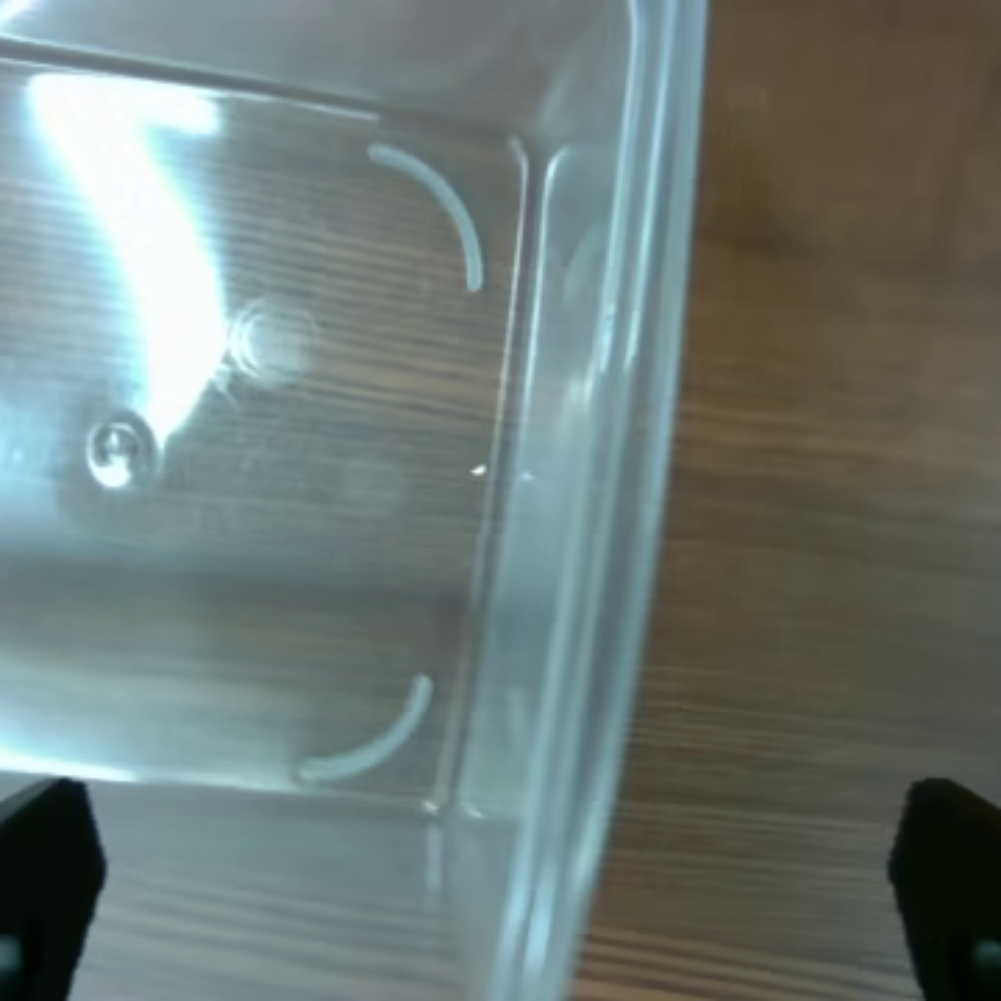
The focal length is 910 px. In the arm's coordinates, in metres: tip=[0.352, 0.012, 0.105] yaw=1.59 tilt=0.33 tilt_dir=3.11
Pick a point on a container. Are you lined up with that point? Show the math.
Container: at (148, 301)
Where the gripper would land: (494, 584)
Error right in the picture ≈ -0.078 m
Error up in the picture ≈ 0.064 m
Picture right, in the arm's axes = (cos(yaw), sin(yaw)) = (cos(1.59), sin(1.59)) = (-0.019, 1.000)
Picture up, in the arm's axes = (-sin(yaw), cos(yaw)) = (-1.000, -0.019)
Move = error right × picture right + error up × picture up = -0.078 × (-0.019, 1.000) + 0.064 × (-1.000, -0.019) = (-0.063, -0.079) m
New position = tip + move = (0.352, 0.012) + (-0.063, -0.079) = (0.289, -0.067) m
Length of the move = √((-0.063)² + (-0.079)²) = 0.101 m
Lined up (within 0.02 m)? 0.101 ≥ 0.02, so no
